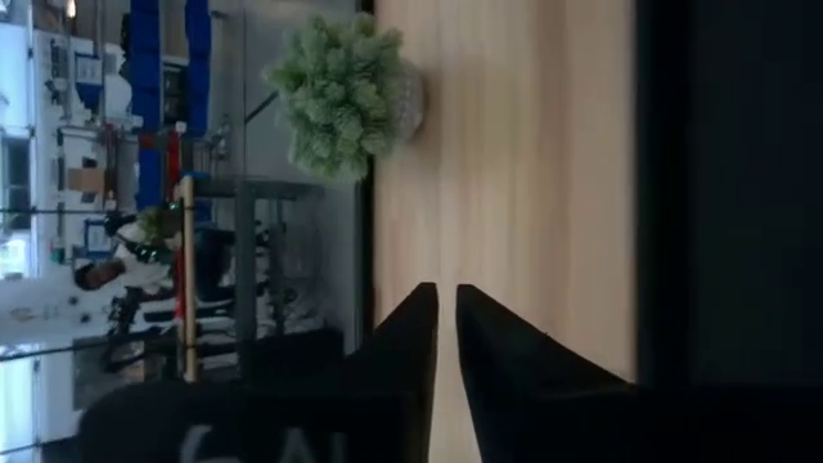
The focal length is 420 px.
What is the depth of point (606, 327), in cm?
25.4
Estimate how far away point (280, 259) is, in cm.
317.8
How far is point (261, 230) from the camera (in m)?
3.071
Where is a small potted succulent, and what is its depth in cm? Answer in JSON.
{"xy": [350, 88], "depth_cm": 33.6}
